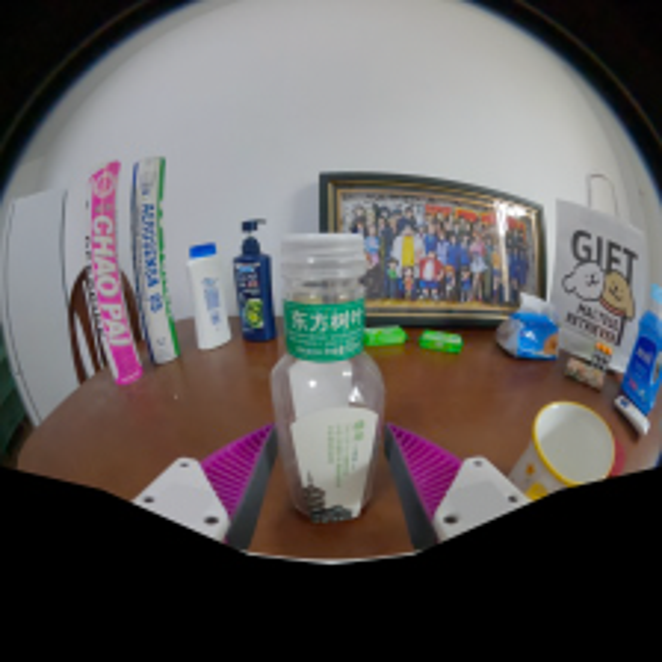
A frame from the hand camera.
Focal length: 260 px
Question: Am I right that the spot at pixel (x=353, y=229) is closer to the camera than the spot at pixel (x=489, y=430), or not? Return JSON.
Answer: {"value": false}

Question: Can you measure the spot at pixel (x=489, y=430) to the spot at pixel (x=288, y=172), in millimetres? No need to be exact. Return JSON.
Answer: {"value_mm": 645}

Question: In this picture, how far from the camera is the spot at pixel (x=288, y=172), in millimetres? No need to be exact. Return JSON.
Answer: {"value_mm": 535}

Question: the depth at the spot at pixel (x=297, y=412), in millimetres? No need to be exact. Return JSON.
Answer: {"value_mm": 120}

